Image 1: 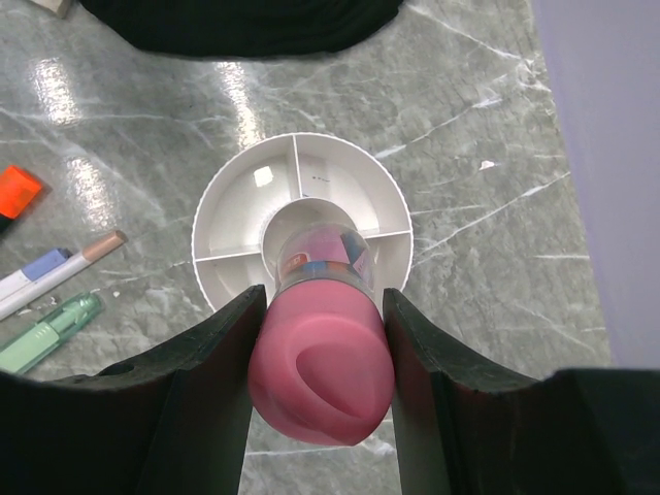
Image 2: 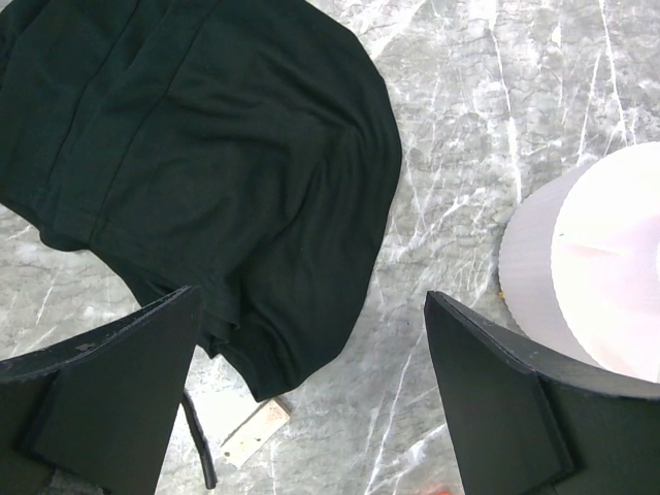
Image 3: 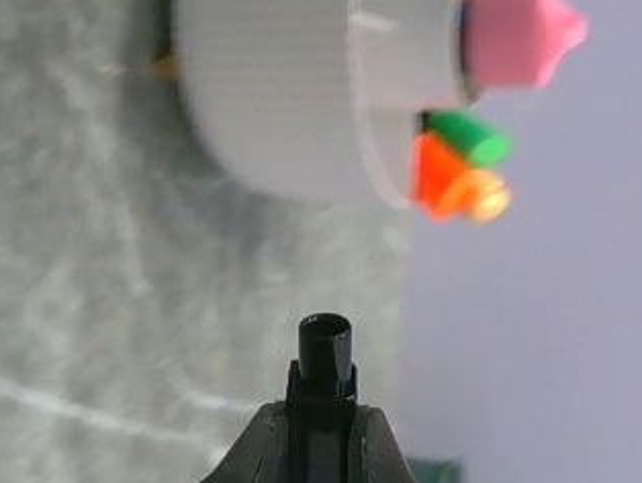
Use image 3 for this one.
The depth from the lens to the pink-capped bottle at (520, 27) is 0.325 meters.
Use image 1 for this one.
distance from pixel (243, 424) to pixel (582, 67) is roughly 0.422 meters
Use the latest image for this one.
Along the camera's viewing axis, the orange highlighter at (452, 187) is 0.364 meters out.
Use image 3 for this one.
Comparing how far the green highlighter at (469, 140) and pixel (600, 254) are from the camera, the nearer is the green highlighter at (469, 140).
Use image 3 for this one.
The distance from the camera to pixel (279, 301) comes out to 0.464 meters.
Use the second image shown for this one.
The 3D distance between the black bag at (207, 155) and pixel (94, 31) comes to 0.131 meters.
